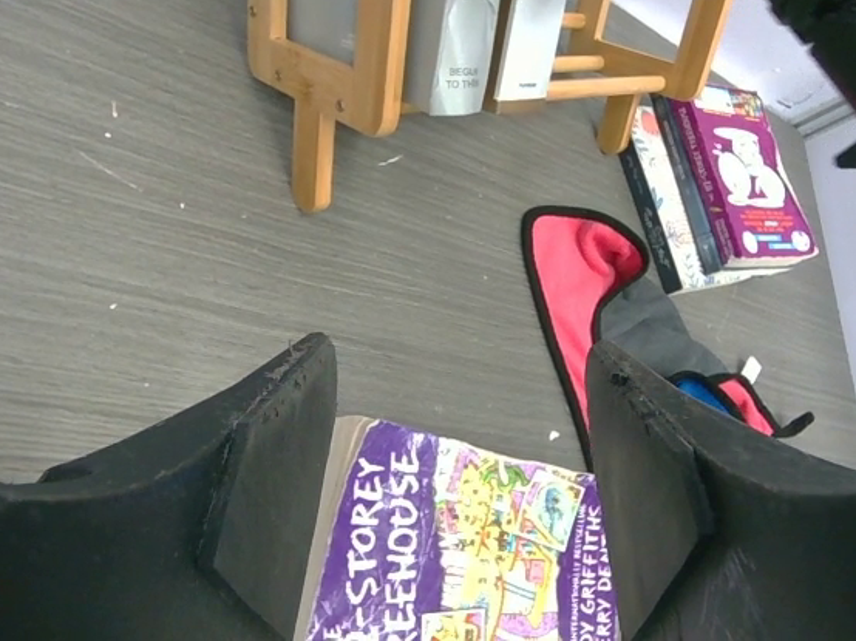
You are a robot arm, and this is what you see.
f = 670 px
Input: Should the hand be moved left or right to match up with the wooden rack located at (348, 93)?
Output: left
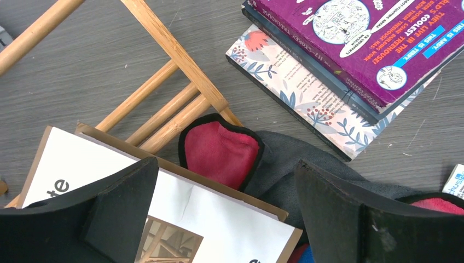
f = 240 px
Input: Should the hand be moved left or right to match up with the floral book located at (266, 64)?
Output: right
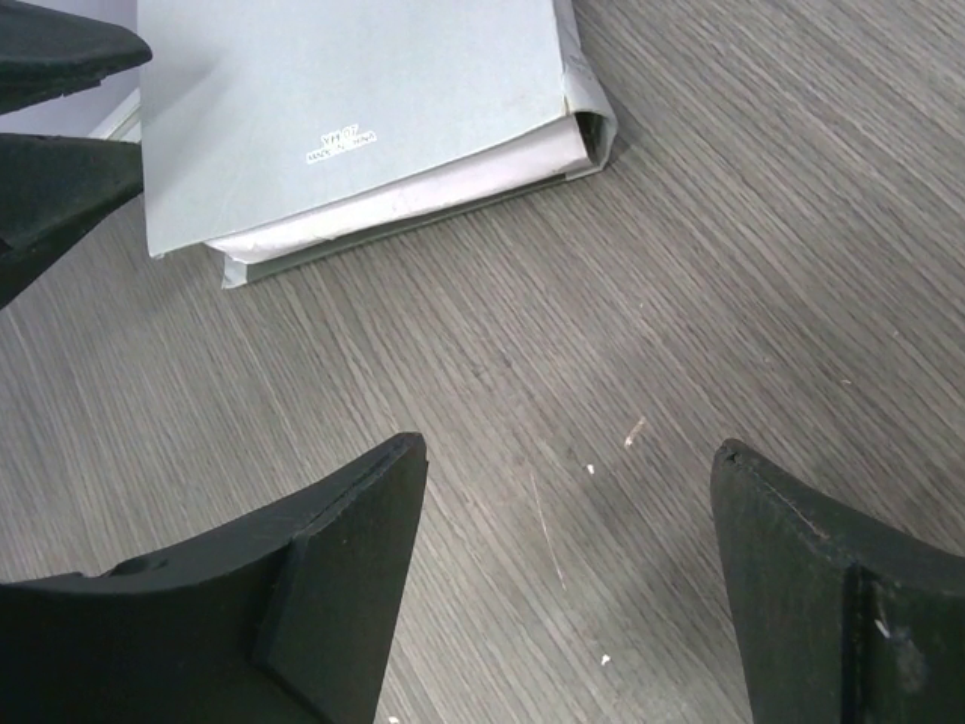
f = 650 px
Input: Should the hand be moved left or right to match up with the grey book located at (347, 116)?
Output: left
